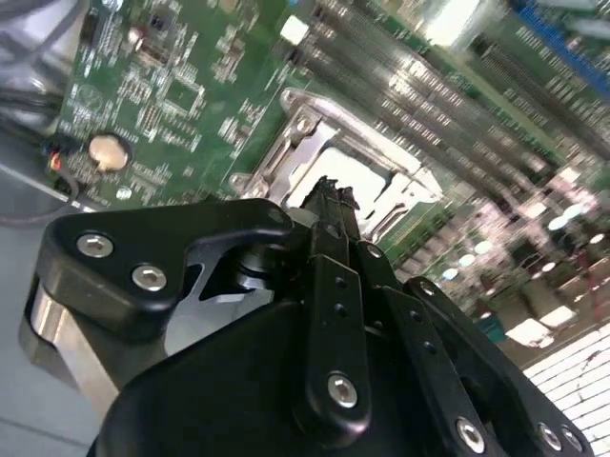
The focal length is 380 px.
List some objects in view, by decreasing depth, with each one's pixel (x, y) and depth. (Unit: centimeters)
- memory module slot: [406, 129], 18.9 cm
- green motherboard: [192, 90], 18.6 cm
- memory module slot: [391, 86], 17.7 cm
- memory module slot: [499, 64], 16.8 cm
- memory module slot: [353, 24], 16.2 cm

